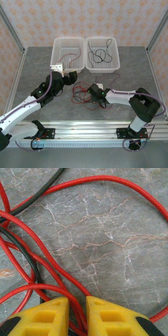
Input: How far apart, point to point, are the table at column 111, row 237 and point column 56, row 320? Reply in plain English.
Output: The actual distance between the table at column 111, row 237 and point column 56, row 320 is close to 6.0 centimeters.
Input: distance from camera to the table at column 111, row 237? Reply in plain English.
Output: In camera coordinates, the table at column 111, row 237 has a depth of 9.3 centimeters.
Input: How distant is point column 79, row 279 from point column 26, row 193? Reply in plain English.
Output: Point column 79, row 279 lies at a distance from point column 26, row 193 of about 7.2 centimeters.
